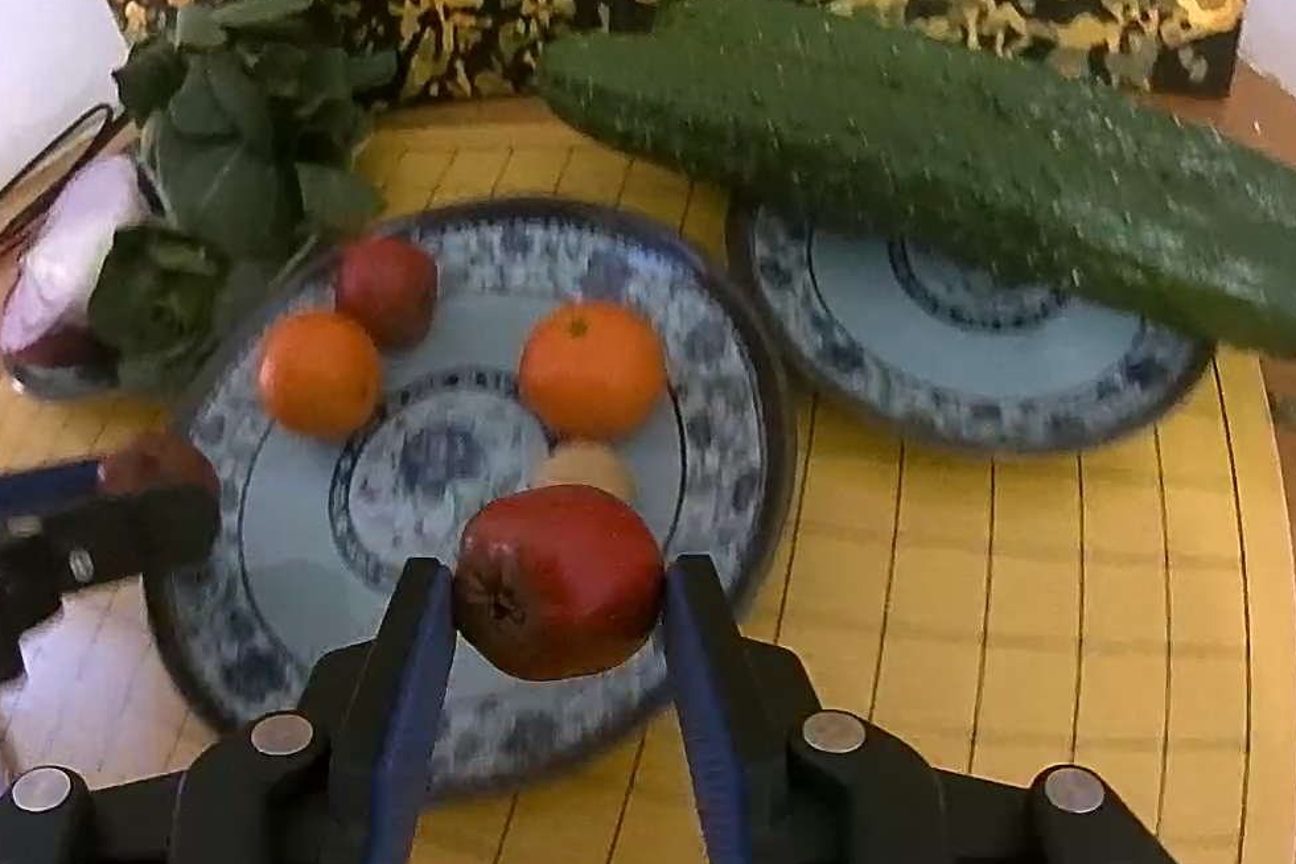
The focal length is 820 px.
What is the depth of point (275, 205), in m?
0.26
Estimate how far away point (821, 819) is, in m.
0.07
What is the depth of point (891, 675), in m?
0.16
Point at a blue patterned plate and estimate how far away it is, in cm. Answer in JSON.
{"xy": [975, 362], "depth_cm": 19.1}
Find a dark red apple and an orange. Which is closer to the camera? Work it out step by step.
Dark red apple: pixel (381, 279), depth: about 22.1 cm
Orange: pixel (595, 362), depth: about 18.6 cm
Compare the depths: 18.6 < 22.1
Closer: orange
